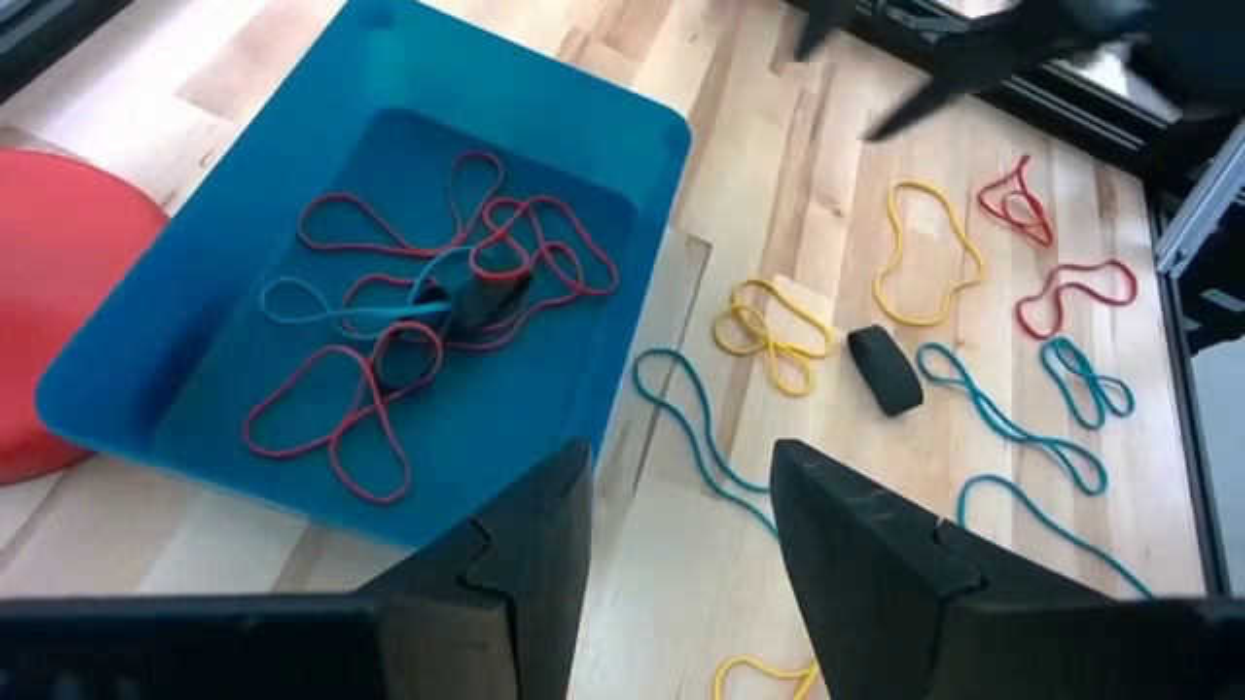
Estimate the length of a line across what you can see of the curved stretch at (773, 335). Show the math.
Physical span ≈ 6.0 cm
Endpoints: (729, 304), (811, 361)
Span in pixels = √((811 - 729)² + (361 - 304)²) = 100 px
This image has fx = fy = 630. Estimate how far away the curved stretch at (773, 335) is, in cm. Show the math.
Depth = focal length × physical span / span in pixels = 630 × 6.0 / 100 = 37.8 cm
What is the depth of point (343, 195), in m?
0.338
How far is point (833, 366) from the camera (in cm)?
38.4
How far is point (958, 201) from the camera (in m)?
0.484
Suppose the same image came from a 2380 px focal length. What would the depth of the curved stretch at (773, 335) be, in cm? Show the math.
Depth = focal length × physical span / span in pixels = 2380 × 6.0 / 100 = 142.8 cm
